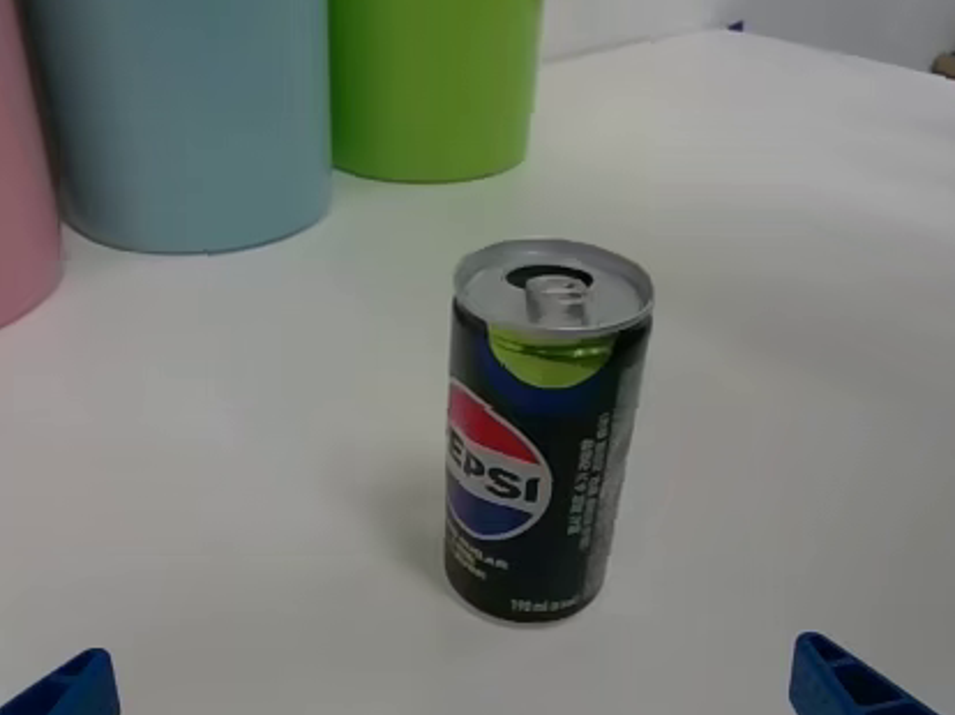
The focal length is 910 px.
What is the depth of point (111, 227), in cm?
47.3
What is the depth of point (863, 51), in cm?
122.4
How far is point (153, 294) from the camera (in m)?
0.44
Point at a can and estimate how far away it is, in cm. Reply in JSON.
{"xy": [545, 365], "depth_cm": 22.2}
